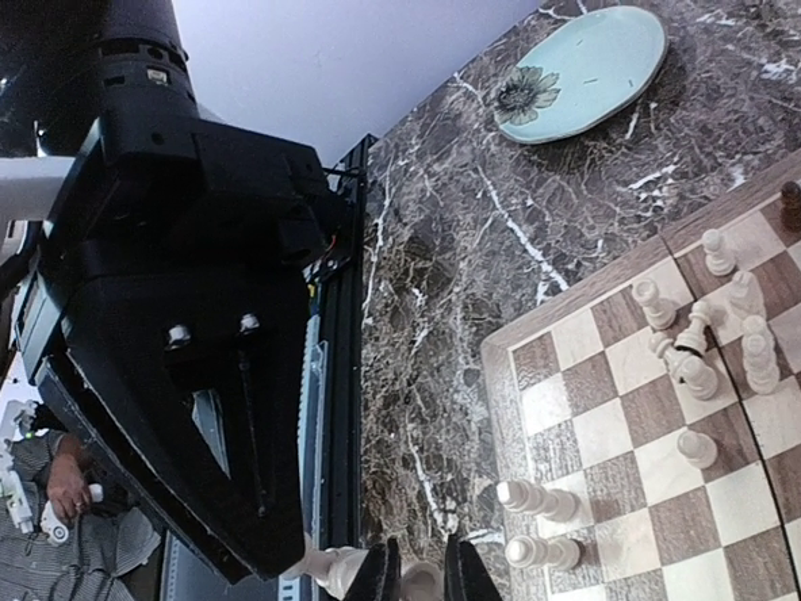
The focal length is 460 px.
Report the horizontal and vertical correction that brings the gripper in line with the chessboard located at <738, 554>. Use centimetres. Count left and down as positive.
(-13.5, +6.5)
Does the ray from the fingers go within 5 cm of the white pawn located at <659, 312>?
nope
